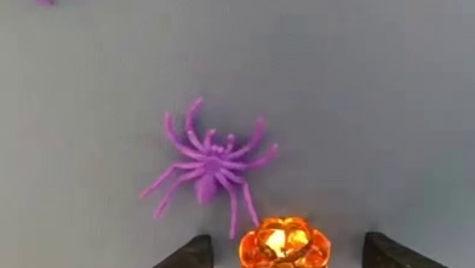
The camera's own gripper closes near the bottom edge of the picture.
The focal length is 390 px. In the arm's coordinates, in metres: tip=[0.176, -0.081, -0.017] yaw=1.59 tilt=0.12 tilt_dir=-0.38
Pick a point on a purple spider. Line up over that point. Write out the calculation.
Purple spider: at (210, 166)
Going straight down, the gripper lands at: (285, 258)
Error right in the image ≈ -0.018 m
Error up in the image ≈ 0.030 m
Image right, in the arm's axes = (cos(yaw), sin(yaw)) = (cos(1.59), sin(1.59)) = (-0.019, 1.000)
Image up, in the arm's axes = (-sin(yaw), cos(yaw)) = (-1.000, -0.019)
Move = error right · image right + error up · image up = -0.018 · (-0.019, 1.000) + 0.030 · (-1.000, -0.019) = (-0.030, -0.019) m
New position = tip + move = (0.176, -0.081) + (-0.030, -0.019) = (0.146, -0.100) m
Distance to move = √((-0.030)² + (-0.019)²) = 0.036 m
Lined up already (within 0.02 m)? 0.036 ≥ 0.02, so no
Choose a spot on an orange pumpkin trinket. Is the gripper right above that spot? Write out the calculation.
Orange pumpkin trinket: at (284, 257)
Going straight down, the gripper lands at: (285, 258)
Error right in the image ≈ -0.001 m
Error up in the image ≈ 0.009 m
Image right, in the arm's axes = (cos(yaw), sin(yaw)) = (cos(1.59), sin(1.59)) = (-0.019, 1.000)
Image up, in the arm's axes = (-sin(yaw), cos(yaw)) = (-1.000, -0.019)
Move = error right · image right + error up · image up = -0.001 · (-0.019, 1.000) + 0.009 · (-1.000, -0.019) = (-0.009, -0.001) m
New position = tip + move = (0.176, -0.081) + (-0.009, -0.001) = (0.167, -0.082) m
Distance to move = √((-0.009)² + (-0.001)²) = 0.009 m
Lined up (within 0.02 m)? 0.009 < 0.02, so yes
